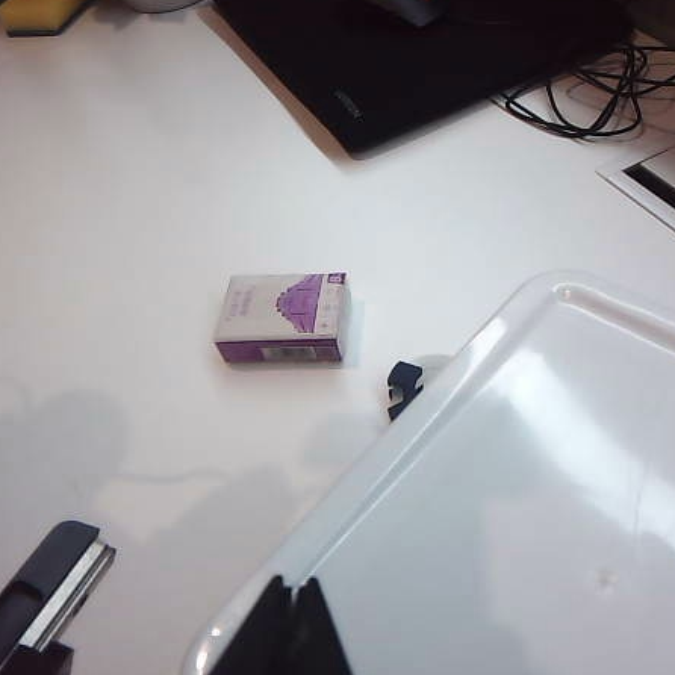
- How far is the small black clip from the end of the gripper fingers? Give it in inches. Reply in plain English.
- The gap between the jaw tips and the small black clip is about 11.1 inches.
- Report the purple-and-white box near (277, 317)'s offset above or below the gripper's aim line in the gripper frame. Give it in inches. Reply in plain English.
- In the gripper frame, the vertical correction needed to align with the purple-and-white box near (277, 317) is 4.7 inches down.
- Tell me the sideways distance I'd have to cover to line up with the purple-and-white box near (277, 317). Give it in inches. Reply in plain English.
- The sideways correction needed to align the end effector with the purple-and-white box is 1.8 inches to the left.
